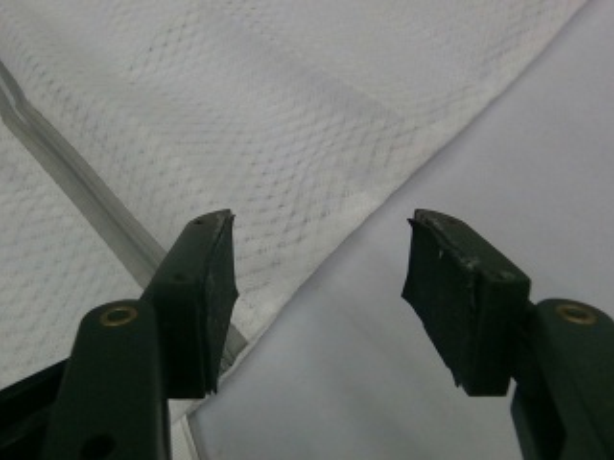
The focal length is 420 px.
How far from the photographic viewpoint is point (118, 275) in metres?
0.164

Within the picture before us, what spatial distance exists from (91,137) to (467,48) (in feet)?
0.585

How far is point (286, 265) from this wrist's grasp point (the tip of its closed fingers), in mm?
46

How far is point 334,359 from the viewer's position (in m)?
0.146

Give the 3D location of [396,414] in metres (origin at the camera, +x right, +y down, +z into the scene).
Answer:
(0.029, 0.061, 0.137)

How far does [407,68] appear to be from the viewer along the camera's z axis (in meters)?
0.193

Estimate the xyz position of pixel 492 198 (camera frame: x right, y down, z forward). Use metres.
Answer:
(0.073, -0.012, 0.166)

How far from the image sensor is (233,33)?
8.23 inches

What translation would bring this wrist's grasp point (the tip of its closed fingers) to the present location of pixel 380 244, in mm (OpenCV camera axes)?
(22, -1, 48)

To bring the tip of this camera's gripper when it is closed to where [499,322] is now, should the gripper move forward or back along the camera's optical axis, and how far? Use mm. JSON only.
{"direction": "back", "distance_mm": 40}

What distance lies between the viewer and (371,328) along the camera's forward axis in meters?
0.149

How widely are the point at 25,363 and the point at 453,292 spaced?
15.5 cm

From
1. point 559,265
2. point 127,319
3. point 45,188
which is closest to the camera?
point 127,319

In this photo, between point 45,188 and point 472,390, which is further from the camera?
point 45,188

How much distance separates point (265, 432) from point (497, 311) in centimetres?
9.6

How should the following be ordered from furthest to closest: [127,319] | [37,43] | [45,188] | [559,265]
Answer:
1. [37,43]
2. [45,188]
3. [559,265]
4. [127,319]

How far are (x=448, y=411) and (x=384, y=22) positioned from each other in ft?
0.578

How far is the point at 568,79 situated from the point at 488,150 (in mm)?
54

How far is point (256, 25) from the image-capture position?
0.211 metres

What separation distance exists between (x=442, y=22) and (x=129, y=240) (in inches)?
6.97

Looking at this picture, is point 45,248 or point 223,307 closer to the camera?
point 223,307

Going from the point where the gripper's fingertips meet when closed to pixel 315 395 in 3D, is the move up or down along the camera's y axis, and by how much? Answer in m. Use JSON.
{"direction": "down", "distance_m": 0.050}

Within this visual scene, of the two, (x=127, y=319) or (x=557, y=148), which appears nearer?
(x=127, y=319)

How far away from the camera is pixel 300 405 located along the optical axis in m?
0.140

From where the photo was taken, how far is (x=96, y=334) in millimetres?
65

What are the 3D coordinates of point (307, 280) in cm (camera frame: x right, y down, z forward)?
(0.0, 1.9, 15.7)

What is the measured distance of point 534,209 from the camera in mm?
163
